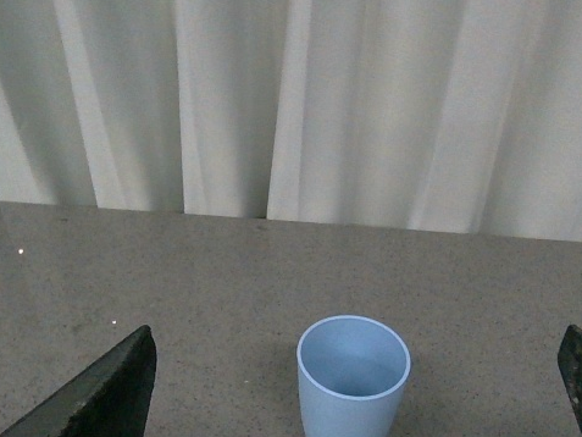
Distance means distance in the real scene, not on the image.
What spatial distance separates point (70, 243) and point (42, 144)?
0.158 meters

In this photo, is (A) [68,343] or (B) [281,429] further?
(A) [68,343]

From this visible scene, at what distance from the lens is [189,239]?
25.57 inches

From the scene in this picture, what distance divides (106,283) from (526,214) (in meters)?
0.542

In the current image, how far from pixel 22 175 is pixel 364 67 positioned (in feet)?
1.640

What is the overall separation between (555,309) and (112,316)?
480mm

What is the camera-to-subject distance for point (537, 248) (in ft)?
2.094

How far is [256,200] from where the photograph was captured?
27.84 inches

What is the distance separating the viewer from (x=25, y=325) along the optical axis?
0.499 m

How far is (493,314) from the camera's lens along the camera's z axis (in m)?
0.517

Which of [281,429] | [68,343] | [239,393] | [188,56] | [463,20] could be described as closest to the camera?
[281,429]

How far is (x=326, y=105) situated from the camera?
1.946ft

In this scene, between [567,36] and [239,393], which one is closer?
[239,393]

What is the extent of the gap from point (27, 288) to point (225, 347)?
0.253 meters

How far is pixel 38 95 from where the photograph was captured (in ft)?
2.166

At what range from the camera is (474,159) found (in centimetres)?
60.7

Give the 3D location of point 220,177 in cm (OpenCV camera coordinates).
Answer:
(-9.5, -5.4, 66.2)

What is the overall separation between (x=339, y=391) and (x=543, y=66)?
43.1 centimetres

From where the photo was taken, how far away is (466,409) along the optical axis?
404mm

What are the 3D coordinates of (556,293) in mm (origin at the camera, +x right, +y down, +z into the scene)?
(309, 87, 549)

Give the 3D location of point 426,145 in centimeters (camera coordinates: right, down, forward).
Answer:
(17.2, -9.2, 61.9)

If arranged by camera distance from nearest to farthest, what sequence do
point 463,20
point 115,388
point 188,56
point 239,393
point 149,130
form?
1. point 115,388
2. point 239,393
3. point 463,20
4. point 188,56
5. point 149,130

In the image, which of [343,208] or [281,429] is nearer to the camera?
[281,429]
